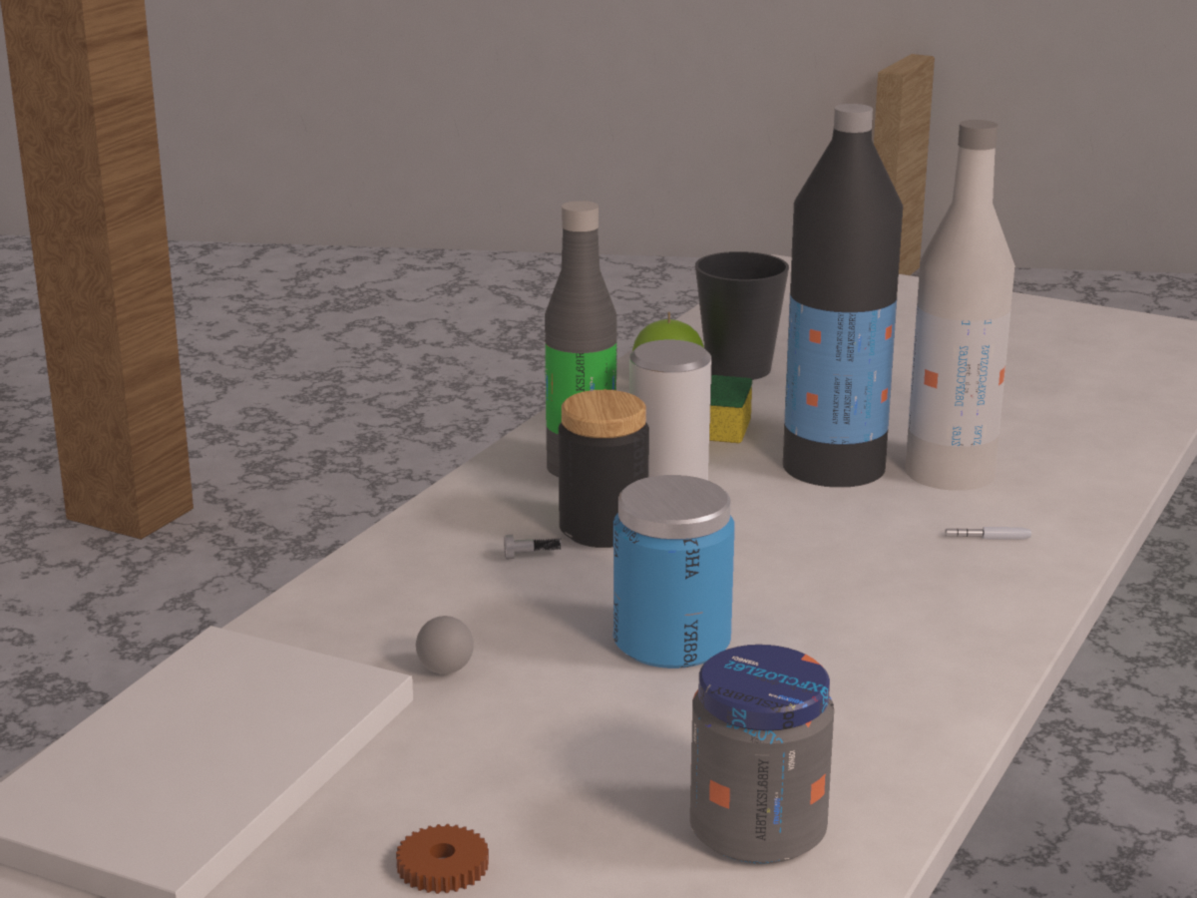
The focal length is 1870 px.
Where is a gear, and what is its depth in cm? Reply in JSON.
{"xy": [454, 863], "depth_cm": 107.4}
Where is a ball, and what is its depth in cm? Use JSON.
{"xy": [444, 645], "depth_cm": 126.6}
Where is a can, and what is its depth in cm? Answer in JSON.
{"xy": [674, 404], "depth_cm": 149.9}
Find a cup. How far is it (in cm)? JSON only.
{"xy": [740, 310], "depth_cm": 175.1}
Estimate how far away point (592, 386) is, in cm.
154.7
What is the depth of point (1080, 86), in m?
4.46
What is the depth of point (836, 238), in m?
1.48
